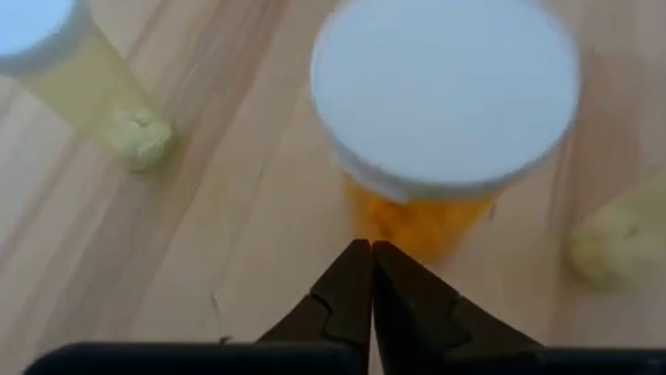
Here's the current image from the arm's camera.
What is the depth value of the surface at (x=175, y=20)? Round it. Say it as you would aloud. -> Seventeen centimetres
Give the depth of the surface at (x=15, y=199) relative to the camera. Round it. Say it as you would aloud. -> Fourteen centimetres
i need the depth for the surface at (x=160, y=76)
Round it. Say it as you would aloud. -> Sixteen centimetres
What distance is the surface at (x=269, y=243) from the camera at? Round it. Say it as you would aloud. -> Thirteen centimetres
